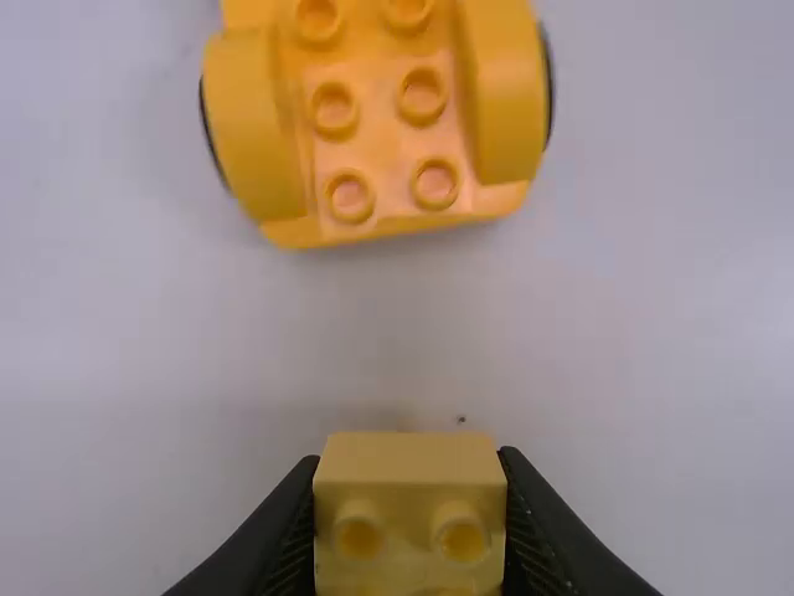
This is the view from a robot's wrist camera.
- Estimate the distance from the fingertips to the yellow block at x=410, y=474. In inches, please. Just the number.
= 0.6
